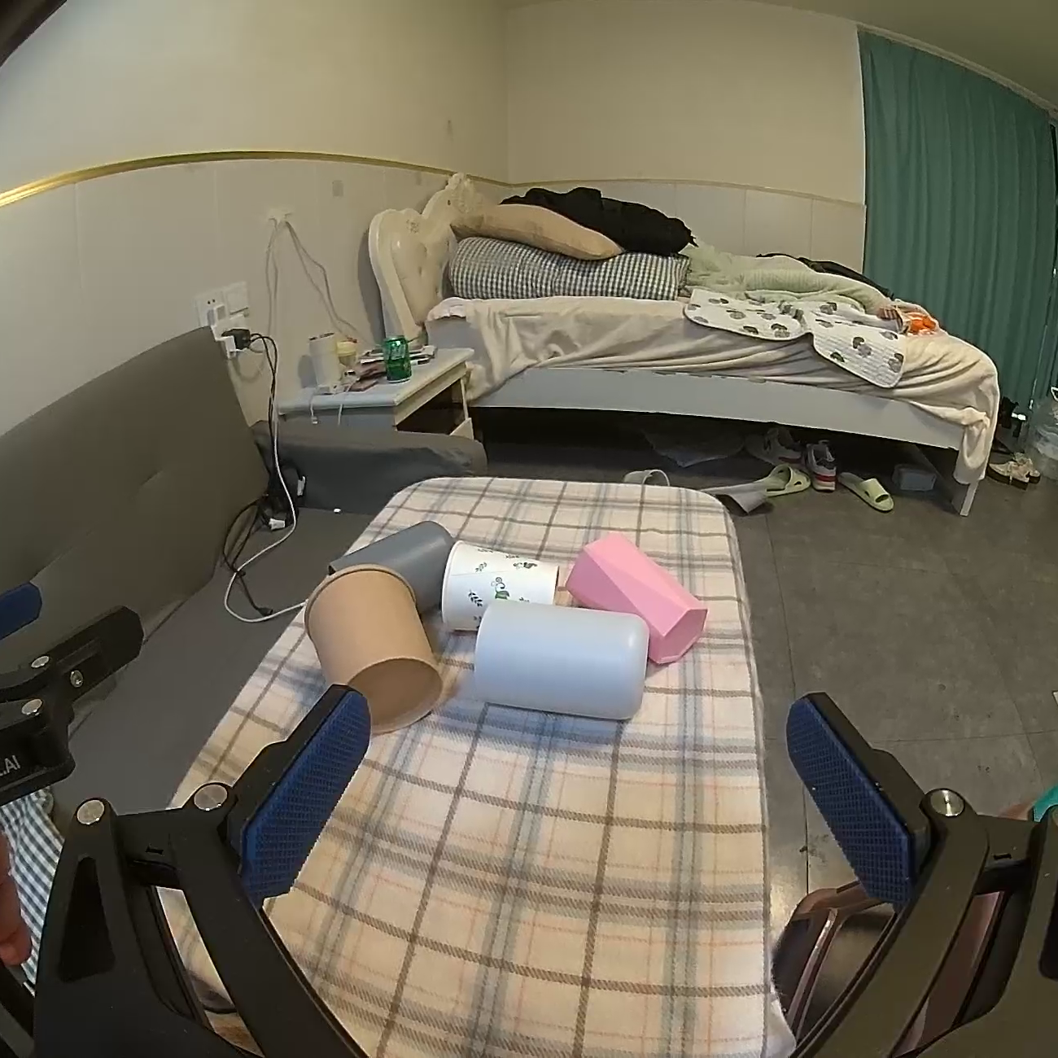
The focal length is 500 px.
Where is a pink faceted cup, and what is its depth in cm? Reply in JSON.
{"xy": [635, 599], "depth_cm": 34.6}
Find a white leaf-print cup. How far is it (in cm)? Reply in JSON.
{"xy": [500, 587], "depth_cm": 35.9}
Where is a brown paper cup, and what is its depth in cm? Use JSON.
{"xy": [374, 644], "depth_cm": 28.4}
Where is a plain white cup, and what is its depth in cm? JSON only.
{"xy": [561, 664], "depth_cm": 29.0}
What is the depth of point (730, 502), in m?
1.528
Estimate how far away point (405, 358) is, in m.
1.123
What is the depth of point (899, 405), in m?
1.299
